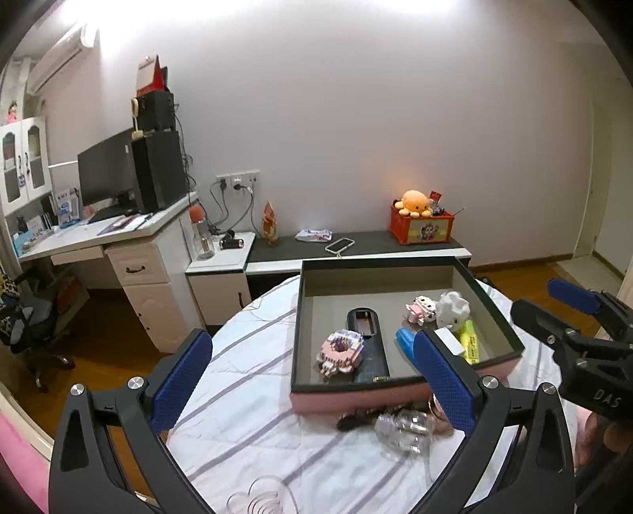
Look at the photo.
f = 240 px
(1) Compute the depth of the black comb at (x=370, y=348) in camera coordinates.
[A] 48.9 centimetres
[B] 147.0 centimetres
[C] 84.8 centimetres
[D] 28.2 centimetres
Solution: D
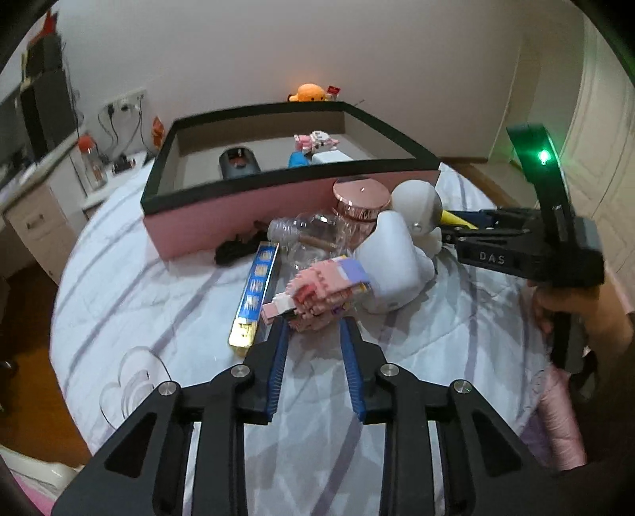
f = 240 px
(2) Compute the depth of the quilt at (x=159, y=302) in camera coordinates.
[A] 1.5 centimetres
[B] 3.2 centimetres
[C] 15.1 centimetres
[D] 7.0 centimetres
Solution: C
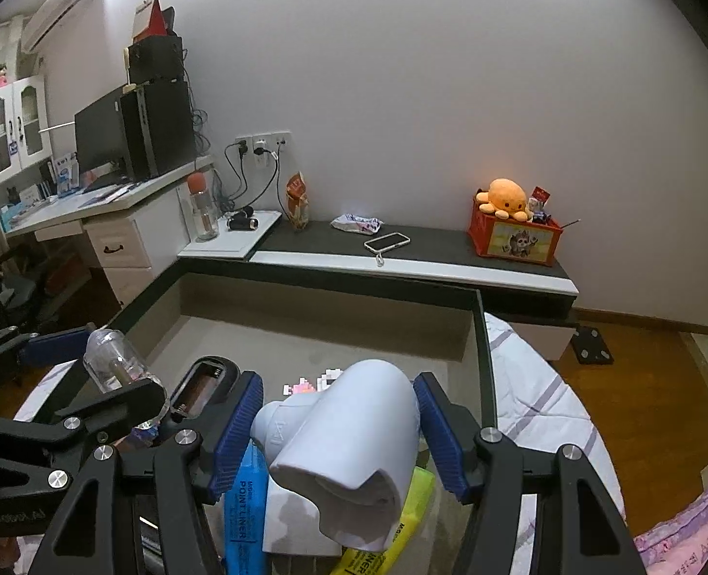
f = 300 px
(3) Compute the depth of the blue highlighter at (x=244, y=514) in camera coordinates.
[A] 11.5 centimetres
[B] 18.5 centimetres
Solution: A
